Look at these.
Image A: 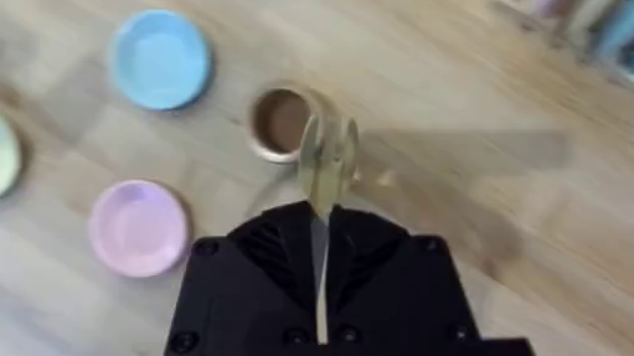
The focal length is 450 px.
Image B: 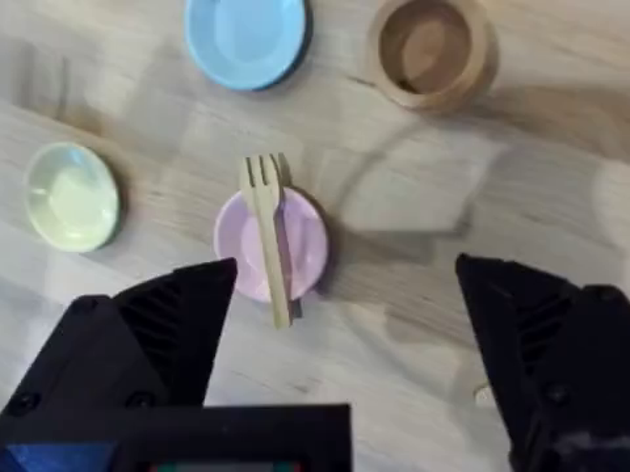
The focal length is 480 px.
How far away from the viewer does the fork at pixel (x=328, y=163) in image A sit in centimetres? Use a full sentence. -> The fork at pixel (x=328, y=163) in image A is at a depth of 20.2 cm.
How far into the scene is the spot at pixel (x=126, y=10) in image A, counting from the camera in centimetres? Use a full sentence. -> From the lens, the spot at pixel (x=126, y=10) in image A is about 37.0 cm away.
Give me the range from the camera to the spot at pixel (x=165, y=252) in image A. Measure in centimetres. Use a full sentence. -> Relative to the camera, the spot at pixel (x=165, y=252) in image A sits at a depth of 36.7 cm.
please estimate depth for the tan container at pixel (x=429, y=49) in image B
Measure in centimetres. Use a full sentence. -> The camera sees the tan container at pixel (x=429, y=49) in image B at a depth of 26.3 cm.
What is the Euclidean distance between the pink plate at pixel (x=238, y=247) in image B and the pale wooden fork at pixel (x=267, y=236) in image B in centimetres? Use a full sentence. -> Between the pink plate at pixel (x=238, y=247) in image B and the pale wooden fork at pixel (x=267, y=236) in image B, the distance is 3.1 cm.
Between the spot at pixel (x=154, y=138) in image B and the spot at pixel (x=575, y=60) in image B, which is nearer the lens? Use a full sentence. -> Comparing the spot at pixel (x=575, y=60) in image B with the spot at pixel (x=154, y=138) in image B, the nearer to the camera is the spot at pixel (x=575, y=60) in image B.
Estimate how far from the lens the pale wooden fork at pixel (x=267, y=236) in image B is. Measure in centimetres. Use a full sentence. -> Seen from the camera, the pale wooden fork at pixel (x=267, y=236) in image B lies at a depth of 30.9 cm.
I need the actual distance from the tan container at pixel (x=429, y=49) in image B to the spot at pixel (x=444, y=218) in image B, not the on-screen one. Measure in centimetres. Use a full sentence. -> Measured point to point, the tan container at pixel (x=429, y=49) in image B and the spot at pixel (x=444, y=218) in image B are 9.9 cm apart.
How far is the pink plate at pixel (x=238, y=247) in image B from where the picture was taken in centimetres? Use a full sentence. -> Relative to the camera, the pink plate at pixel (x=238, y=247) in image B sits at a depth of 32.9 cm.
